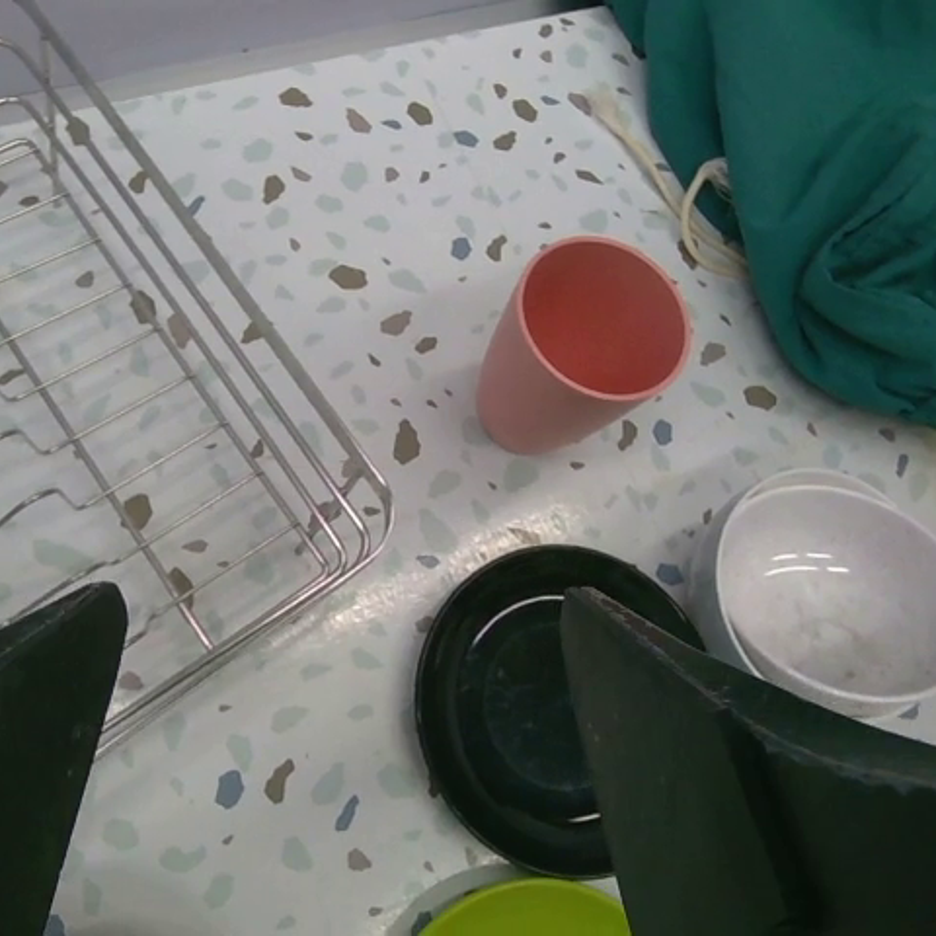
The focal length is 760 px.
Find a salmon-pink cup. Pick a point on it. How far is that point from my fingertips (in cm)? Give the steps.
Where the fingertips would meet: pixel (340, 600), depth: about 14.8 cm
Salmon-pink cup: pixel (593, 332), depth: about 37.1 cm
Ahead = object depth - fingertip depth = 37.1 - 14.8 = 22.3 cm
Right of the fingertips: about 11.1 cm
Down from the fingertips: about -9.4 cm
Total distance = sqrt(ahead^2 + right^2 + down^2) = sqrt(22.3^2 + 11.1^2 + (-9.4)^2) = 26.6 cm
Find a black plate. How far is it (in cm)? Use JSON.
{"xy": [494, 710], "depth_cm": 36.3}
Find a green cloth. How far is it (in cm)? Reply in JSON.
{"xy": [845, 108], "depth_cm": 45.1}
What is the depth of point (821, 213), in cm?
41.8
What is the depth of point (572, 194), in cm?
47.4
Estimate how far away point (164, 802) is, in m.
0.33
